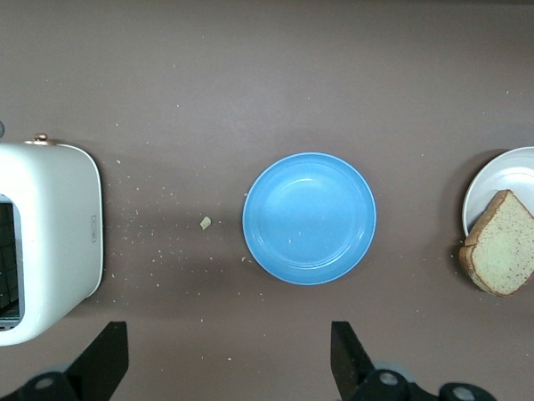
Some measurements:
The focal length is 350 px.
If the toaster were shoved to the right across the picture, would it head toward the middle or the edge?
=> The middle.
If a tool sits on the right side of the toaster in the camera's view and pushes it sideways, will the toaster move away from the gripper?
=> Yes.
